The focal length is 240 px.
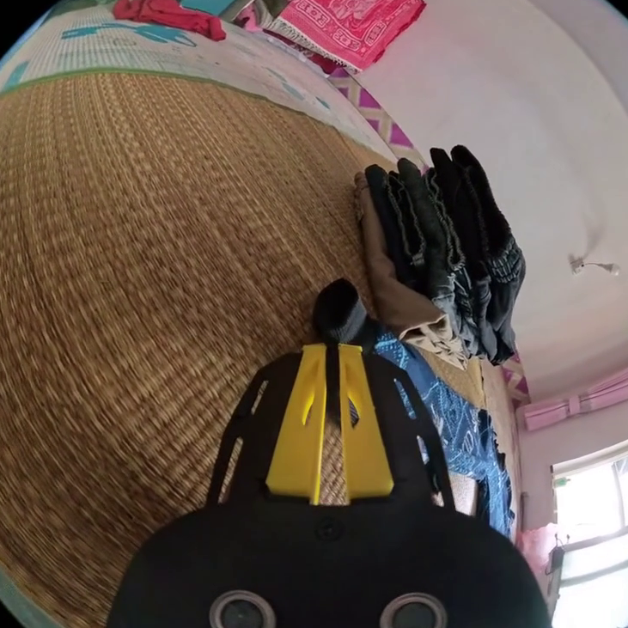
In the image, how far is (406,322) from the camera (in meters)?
0.388

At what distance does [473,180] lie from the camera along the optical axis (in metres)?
0.354

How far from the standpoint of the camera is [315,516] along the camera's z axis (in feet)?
0.146

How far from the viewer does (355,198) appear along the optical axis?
564 mm

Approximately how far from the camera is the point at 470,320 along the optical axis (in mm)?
455

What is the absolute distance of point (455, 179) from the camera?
383mm

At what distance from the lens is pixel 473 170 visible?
35.1cm

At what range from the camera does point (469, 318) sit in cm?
45.4
